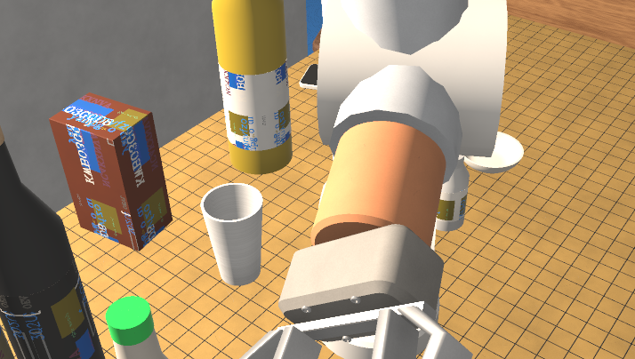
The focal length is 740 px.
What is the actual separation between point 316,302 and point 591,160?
745mm

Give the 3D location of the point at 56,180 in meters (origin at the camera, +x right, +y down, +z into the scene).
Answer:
(-0.469, 0.002, 1.331)

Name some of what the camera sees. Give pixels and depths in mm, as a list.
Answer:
- box [113,169]: 821 mm
- cup [236,235]: 785 mm
- bottle [29,267]: 618 mm

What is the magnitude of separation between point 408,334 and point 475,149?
0.156 meters

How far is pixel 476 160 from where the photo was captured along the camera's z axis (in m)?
1.013

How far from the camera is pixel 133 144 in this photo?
2.703 ft

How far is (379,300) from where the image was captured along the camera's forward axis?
357mm

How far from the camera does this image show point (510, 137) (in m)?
1.017

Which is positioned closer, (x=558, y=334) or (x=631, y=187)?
(x=558, y=334)

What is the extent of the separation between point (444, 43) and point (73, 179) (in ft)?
1.894

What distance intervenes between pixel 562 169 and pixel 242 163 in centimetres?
43.5

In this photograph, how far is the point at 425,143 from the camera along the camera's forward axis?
41.5cm

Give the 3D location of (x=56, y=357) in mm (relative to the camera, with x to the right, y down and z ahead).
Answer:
(-241, 165, 687)

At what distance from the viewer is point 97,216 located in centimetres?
89.5

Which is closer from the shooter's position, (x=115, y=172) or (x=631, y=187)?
(x=115, y=172)

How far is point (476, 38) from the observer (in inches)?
17.02

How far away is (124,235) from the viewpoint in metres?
0.887
